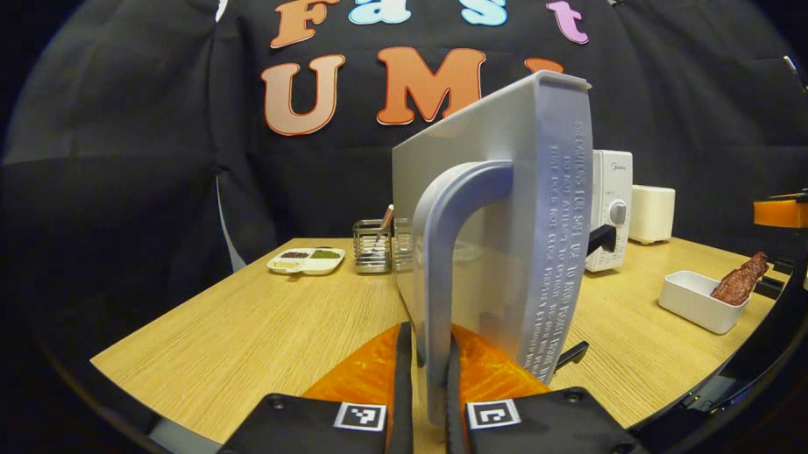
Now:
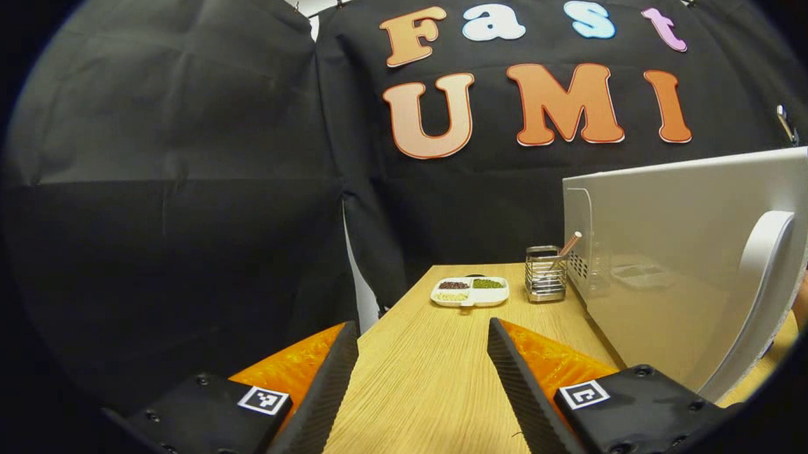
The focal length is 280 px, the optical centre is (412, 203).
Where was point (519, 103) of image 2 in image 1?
[384, 84]
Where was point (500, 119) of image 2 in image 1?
[365, 99]
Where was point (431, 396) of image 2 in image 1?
[226, 340]
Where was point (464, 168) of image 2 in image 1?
[326, 145]
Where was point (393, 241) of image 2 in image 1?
[263, 216]
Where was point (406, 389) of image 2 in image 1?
[210, 333]
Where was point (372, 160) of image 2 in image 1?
[247, 137]
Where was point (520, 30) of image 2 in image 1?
[405, 15]
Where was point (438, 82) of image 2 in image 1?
[311, 63]
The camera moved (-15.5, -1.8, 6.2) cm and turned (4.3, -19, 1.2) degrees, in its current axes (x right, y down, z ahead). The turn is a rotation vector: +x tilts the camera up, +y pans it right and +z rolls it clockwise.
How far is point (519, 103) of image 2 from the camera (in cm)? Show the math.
In image 1: (384, 84)
Lens distortion: too large to triangulate
Depth ≈ 79.9 cm
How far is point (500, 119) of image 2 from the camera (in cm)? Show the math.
In image 1: (365, 99)
Lens distortion: too large to triangulate
Depth ≈ 82.3 cm
